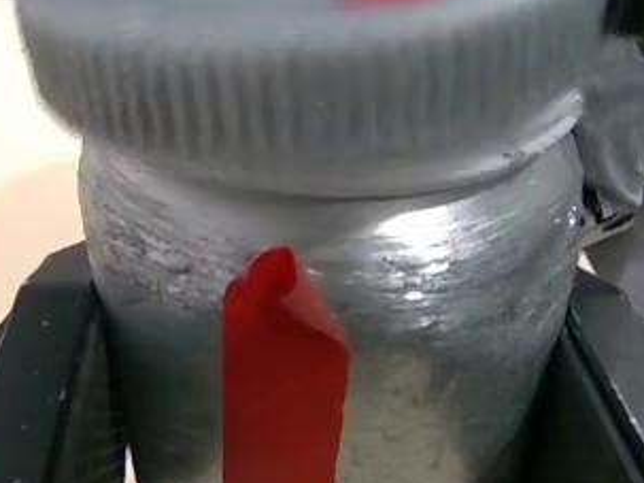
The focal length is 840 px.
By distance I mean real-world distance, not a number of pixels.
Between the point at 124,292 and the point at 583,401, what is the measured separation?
0.127 ft

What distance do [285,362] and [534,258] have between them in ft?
0.068

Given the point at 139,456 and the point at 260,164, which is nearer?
the point at 260,164

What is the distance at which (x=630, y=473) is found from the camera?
2.49 inches

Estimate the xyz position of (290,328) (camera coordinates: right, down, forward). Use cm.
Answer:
(-0.2, 0.6, 6.1)

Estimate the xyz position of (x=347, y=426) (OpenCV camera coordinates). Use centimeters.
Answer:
(0.2, 1.5, 6.7)

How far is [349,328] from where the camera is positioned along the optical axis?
0.206 feet

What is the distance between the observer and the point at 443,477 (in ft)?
0.239

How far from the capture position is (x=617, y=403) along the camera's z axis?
68 millimetres

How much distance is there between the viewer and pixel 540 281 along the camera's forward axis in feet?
0.223

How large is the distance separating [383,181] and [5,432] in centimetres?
3.4

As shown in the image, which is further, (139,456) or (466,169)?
(139,456)

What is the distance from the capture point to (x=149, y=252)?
0.065 m

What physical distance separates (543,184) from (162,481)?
44 mm

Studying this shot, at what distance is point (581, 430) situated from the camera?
0.071 meters

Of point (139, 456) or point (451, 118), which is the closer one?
point (451, 118)

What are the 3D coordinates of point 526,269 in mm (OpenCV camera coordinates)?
(16, 2, 66)

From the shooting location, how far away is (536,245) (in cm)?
6.6

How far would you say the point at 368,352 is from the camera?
0.064 meters

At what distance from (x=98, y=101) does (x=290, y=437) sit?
0.030m
